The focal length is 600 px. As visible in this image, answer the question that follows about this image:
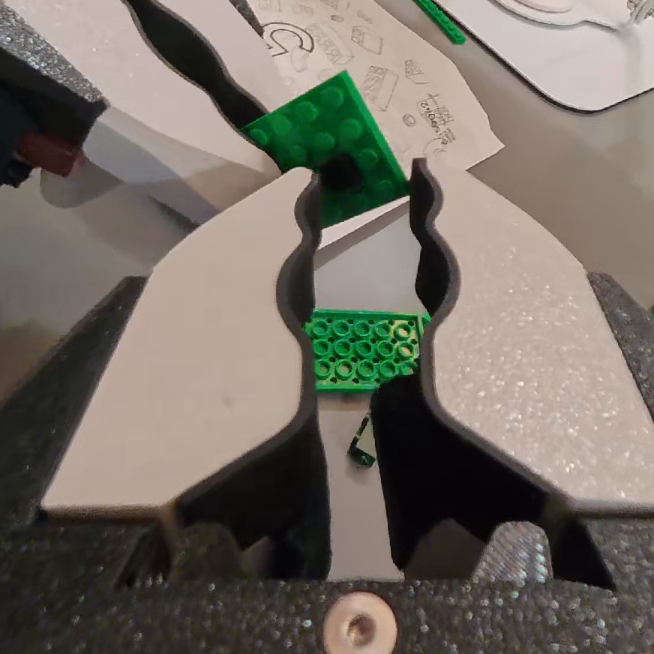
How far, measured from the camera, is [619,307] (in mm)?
86

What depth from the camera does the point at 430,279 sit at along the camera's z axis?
0.104 meters

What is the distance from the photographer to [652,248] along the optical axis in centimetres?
28.8

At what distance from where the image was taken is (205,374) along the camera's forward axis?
0.081 m

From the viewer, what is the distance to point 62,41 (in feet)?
0.390

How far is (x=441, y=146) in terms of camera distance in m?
0.289

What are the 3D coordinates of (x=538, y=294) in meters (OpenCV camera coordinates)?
(0.032, -0.006, 0.088)

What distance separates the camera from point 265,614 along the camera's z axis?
2.24 inches

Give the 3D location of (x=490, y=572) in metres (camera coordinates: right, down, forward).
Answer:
(0.016, 0.022, 0.061)

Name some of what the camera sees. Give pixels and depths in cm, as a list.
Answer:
- white stand [532, 9]: 37.8 cm
- upturned green plate [362, 352]: 22.6 cm

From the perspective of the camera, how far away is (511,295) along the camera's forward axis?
88mm
